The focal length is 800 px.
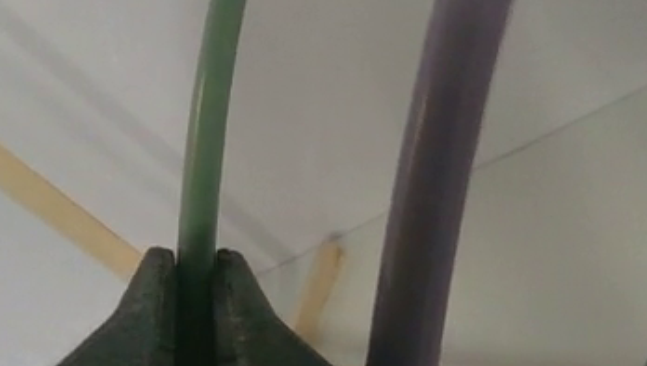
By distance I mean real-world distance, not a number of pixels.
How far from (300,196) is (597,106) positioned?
0.266 m

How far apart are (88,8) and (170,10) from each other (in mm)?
64

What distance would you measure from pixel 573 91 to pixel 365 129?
0.171 metres

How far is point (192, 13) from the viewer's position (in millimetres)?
613

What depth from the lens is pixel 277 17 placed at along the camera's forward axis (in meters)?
0.622

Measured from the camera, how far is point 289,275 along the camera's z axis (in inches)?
31.84

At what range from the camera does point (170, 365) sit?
93 millimetres

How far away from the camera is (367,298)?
28.62 inches

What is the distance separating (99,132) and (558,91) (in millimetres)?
390

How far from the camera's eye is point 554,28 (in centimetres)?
64.4

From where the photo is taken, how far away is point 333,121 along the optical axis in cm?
69.8

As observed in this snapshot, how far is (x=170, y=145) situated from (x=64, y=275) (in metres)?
0.228

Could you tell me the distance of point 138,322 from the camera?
0.335 ft

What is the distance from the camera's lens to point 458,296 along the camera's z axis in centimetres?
67.1

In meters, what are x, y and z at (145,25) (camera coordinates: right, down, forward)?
(-0.141, -0.125, 0.618)

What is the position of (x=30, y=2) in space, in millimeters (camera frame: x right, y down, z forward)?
(-228, -140, 596)

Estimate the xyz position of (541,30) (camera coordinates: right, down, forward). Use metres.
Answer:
(0.165, -0.118, 0.645)

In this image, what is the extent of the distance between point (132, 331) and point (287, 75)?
572 millimetres
